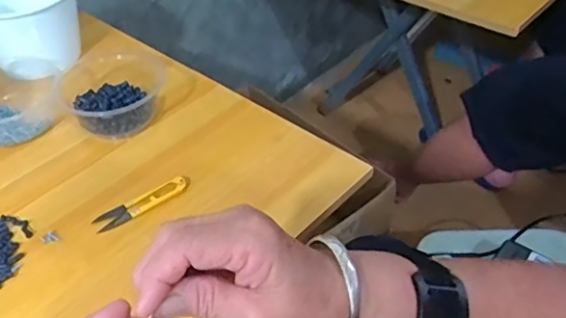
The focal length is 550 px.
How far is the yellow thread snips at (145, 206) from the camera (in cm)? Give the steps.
Edges: (98, 227), (189, 181)
Physical span: about 10.9 cm
Span in the image = sqrt((189 - 98)^2 + (227 - 181)^2) = 102 px
Depth = focal length * physical span / span in the image = 550 * 10.9 / 102 = 58.8 cm
